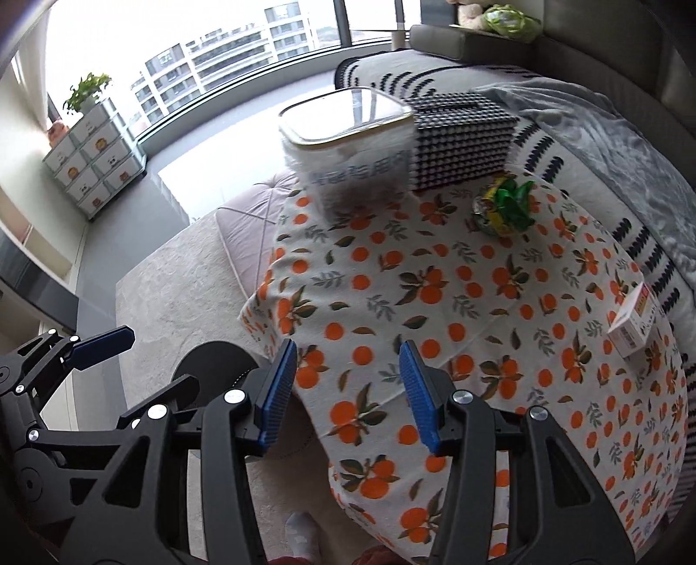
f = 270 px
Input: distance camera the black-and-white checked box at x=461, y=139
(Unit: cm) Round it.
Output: Around 31cm.
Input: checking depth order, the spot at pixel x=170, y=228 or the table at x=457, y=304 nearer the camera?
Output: The table at x=457, y=304 is nearer.
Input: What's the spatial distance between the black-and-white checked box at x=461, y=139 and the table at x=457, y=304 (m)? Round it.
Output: Best guess: 0.23m.
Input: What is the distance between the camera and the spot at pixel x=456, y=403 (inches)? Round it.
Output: About 3in.
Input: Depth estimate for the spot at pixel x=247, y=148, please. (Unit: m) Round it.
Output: Around 1.38m.
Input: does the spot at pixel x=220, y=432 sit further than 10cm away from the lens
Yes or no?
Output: No
